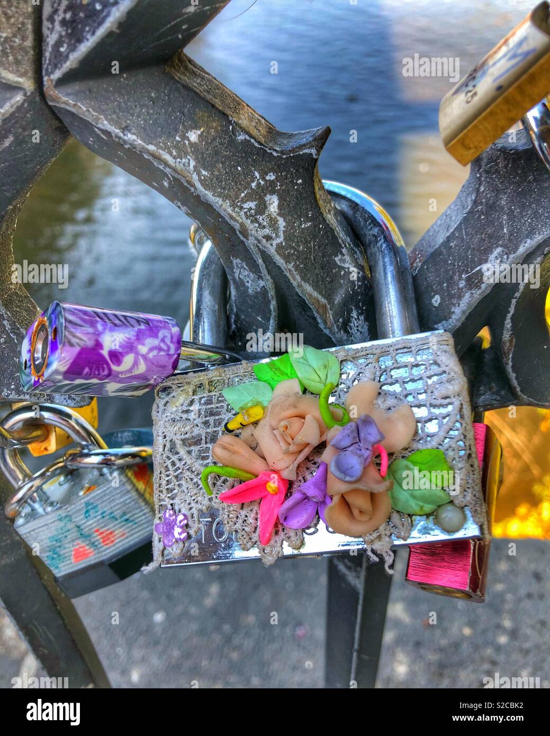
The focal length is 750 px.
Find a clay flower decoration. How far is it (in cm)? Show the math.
Location: (356, 448)
Endpoints: (348, 535), (378, 383)
Apparent size = sqrt((378 - 348)^2 + (535 - 383)^2) = 155 px
Real size ≈ 3.1 cm
Distance = focal length * real size / apparent size = 750 * 3.1 / 155 = 15.0 cm
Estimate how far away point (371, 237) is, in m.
0.182
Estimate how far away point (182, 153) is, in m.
0.153
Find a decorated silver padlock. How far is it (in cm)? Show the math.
Location: (321, 435)
Endpoints: (153, 535), (457, 358)
Apparent size = sqrt((457 - 153)^2 + (535 - 358)^2) = 352 px
Real size ≈ 7.6 cm
Distance = focal length * real size / apparent size = 750 * 7.6 / 352 = 16.2 cm
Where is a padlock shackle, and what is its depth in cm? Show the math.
Location: (381, 260)
Endpoints: (349, 186), (409, 333)
Apparent size = sqrt((409 - 349)^2 + (333 - 186)^2) = 159 px
Real size ≈ 3.8 cm
Distance = focal length * real size / apparent size = 750 * 3.8 / 159 = 17.9 cm
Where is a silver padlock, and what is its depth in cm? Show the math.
Location: (377, 361)
Endpoints: (153, 538), (444, 332)
Apparent size = sqrt((444 - 153)^2 + (538 - 332)^2) = 357 px
Real size ≈ 8.1 cm
Distance = focal length * real size / apparent size = 750 * 8.1 / 357 = 17.0 cm
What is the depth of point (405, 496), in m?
0.155
